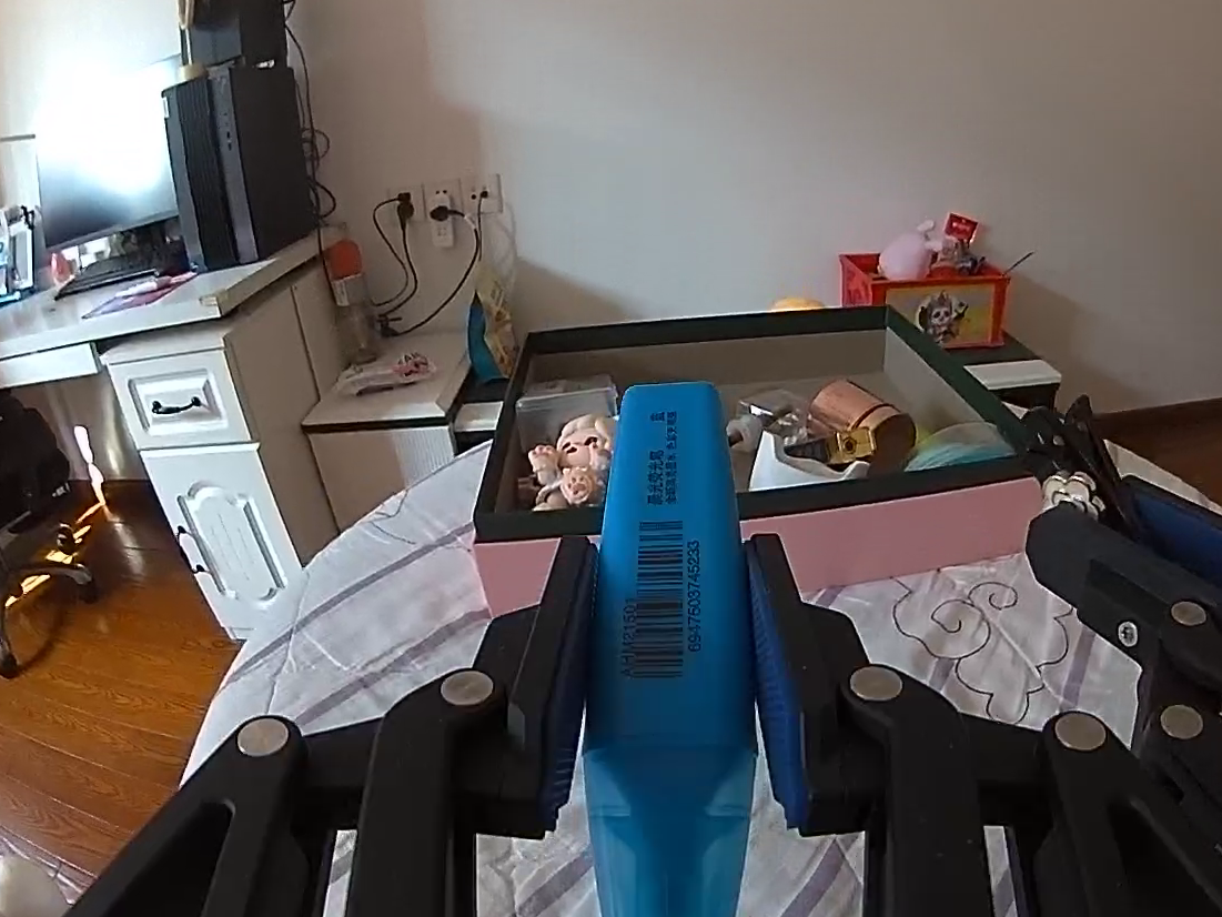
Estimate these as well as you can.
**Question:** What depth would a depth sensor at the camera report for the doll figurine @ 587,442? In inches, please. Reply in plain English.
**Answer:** About 13.2 inches from the camera.

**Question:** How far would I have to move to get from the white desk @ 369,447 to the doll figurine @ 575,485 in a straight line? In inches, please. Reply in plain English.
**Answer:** It's about 39.7 inches.

